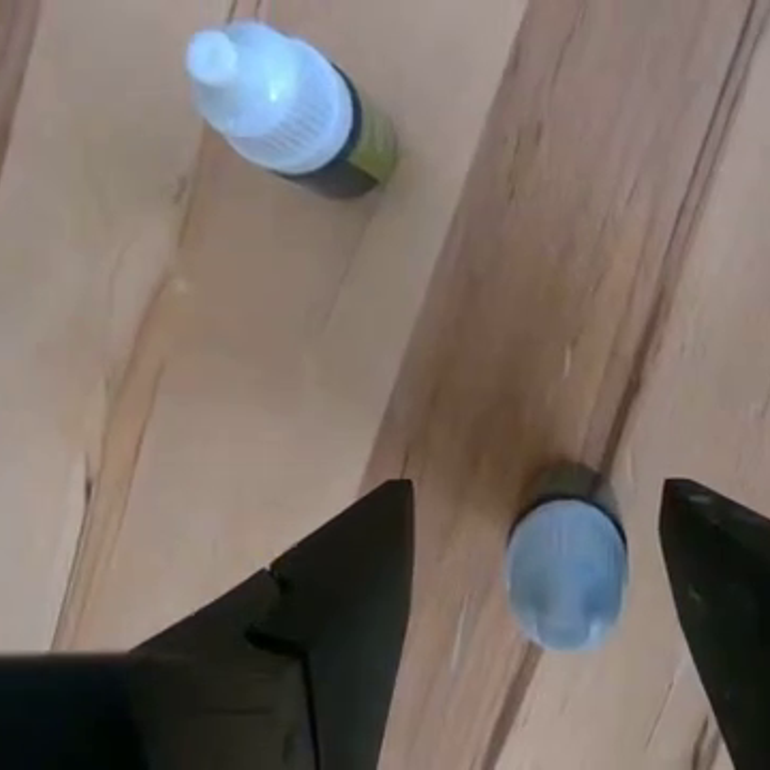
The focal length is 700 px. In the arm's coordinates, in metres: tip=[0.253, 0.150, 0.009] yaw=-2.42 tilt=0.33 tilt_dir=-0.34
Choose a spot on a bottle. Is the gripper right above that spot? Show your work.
Bottle: pixel (281, 103)
Where the gripper would land: (547, 505)
Error right in the image ~ -0.034 m
Error up in the image ~ 0.057 m
Image right, in the arm's axes = (cos(yaw), sin(yaw)) = (cos(-2.42), sin(-2.42)) = (-0.751, -0.661)
Image up, in the arm's axes = (-sin(yaw), cos(yaw)) = (0.661, -0.751)
Move = error right * image right + error up * image up = -0.034 * (-0.751, -0.661) + 0.057 * (0.661, -0.751) = (0.063, -0.020) m
Target = tip + move = (0.253, 0.150) + (0.063, -0.020) = (0.316, 0.130) m
Length of the move = sqrt(0.063**2 + (-0.020)**2) = 0.066 m
Lined up (within 0.02 m)? 0.066 >= 0.02, so no
